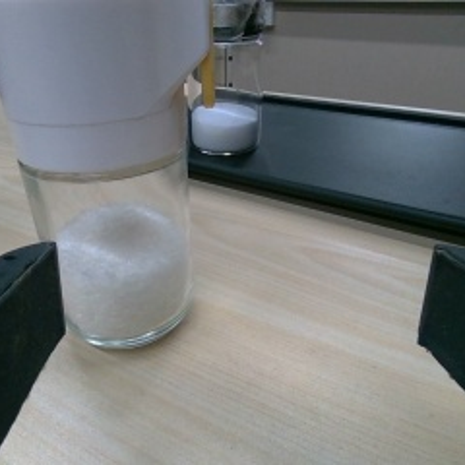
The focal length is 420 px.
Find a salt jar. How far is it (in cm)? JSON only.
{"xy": [225, 124], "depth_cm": 31.8}
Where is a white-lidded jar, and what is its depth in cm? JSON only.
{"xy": [93, 59], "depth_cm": 11.2}
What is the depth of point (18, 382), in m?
0.076
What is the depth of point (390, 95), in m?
1.538
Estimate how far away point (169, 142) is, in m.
0.138
